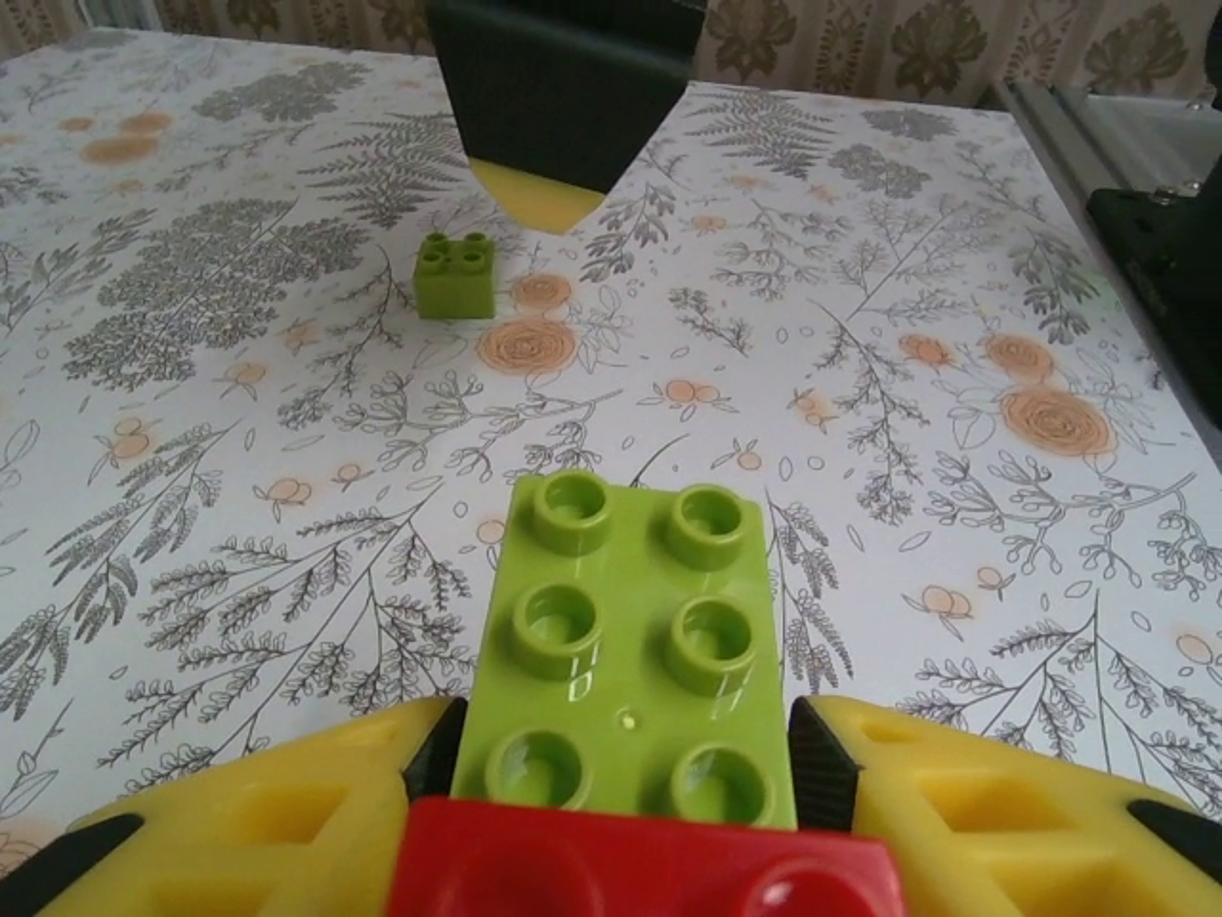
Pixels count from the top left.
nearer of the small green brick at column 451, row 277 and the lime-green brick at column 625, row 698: The lime-green brick
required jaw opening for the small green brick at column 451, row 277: 3 cm
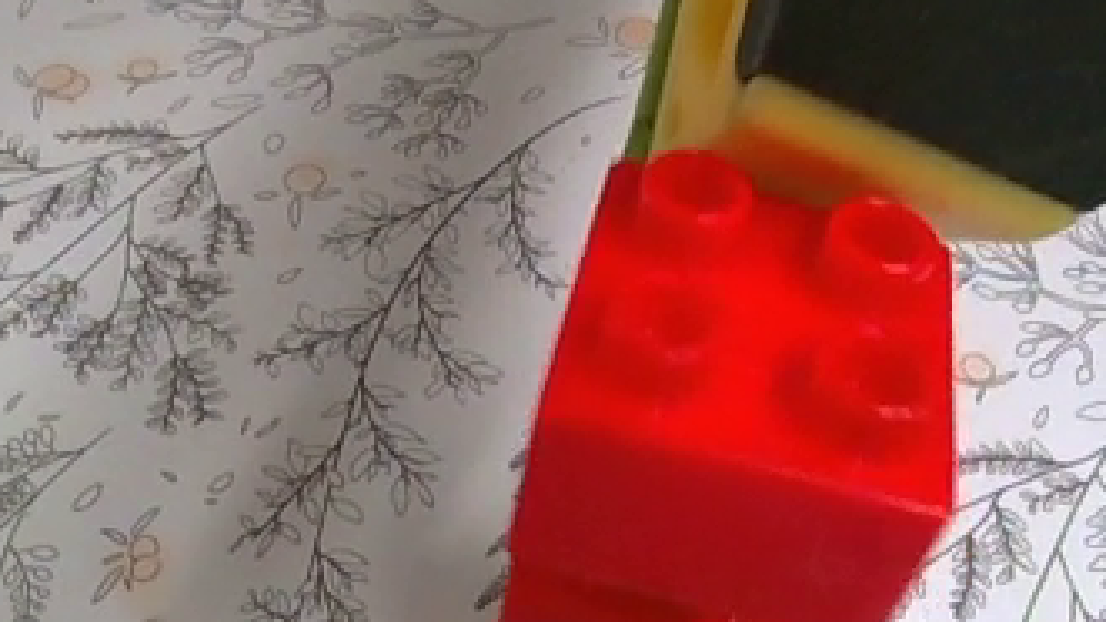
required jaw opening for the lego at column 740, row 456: 3 cm
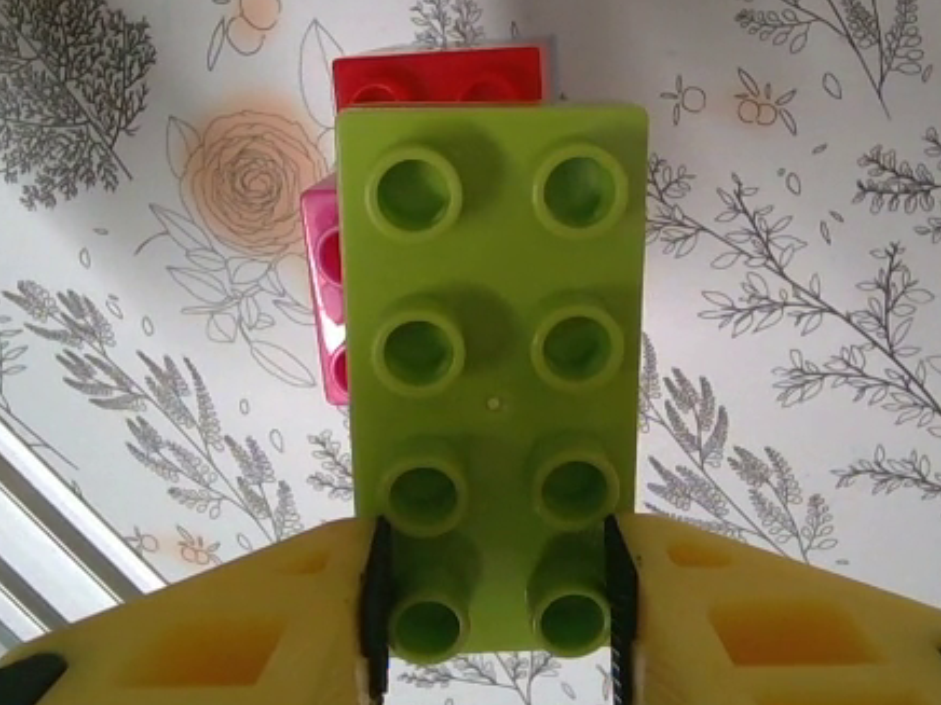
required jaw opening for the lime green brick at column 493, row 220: 3 cm
